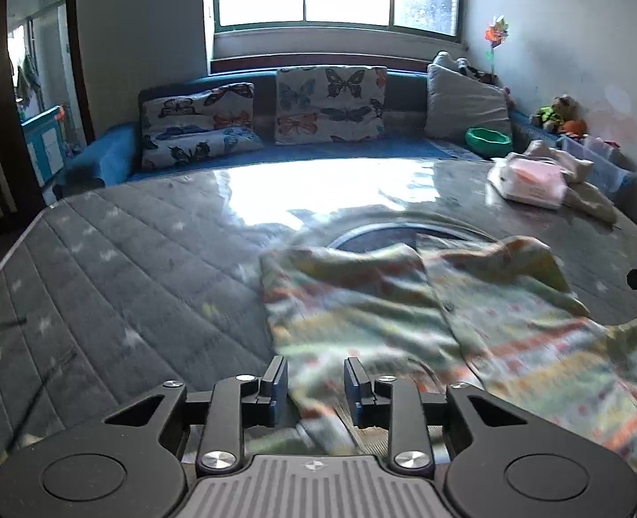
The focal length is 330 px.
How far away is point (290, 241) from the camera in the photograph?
374mm

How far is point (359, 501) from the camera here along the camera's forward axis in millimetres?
46

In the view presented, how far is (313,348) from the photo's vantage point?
0.828 ft

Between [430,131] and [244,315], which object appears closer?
[244,315]

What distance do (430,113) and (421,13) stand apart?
4.420 feet

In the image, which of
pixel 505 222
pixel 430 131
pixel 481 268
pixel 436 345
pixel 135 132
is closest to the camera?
pixel 436 345

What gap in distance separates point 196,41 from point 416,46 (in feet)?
5.66

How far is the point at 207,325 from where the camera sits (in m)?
0.27

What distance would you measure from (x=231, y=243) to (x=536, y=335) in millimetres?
340

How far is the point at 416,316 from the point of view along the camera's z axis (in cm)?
28.4

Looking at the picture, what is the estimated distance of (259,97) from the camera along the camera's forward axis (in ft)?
5.38

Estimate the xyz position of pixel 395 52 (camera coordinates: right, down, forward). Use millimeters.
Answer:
(614, -1660, 2238)

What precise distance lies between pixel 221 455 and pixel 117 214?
48.3 cm

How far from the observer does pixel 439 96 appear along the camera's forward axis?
1.73 m

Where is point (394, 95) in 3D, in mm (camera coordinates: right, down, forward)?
(449, -978, 1769)

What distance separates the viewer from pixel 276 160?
1.46m

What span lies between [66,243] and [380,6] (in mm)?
2852

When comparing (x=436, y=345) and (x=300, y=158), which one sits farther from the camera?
(x=300, y=158)

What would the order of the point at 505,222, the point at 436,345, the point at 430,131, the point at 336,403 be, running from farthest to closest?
the point at 430,131, the point at 505,222, the point at 436,345, the point at 336,403

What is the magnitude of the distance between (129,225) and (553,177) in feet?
2.19

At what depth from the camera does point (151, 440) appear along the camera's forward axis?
0.06 metres

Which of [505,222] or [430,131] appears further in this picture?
[430,131]

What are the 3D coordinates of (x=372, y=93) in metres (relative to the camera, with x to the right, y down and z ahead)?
(0.301, -0.929, 1.680)
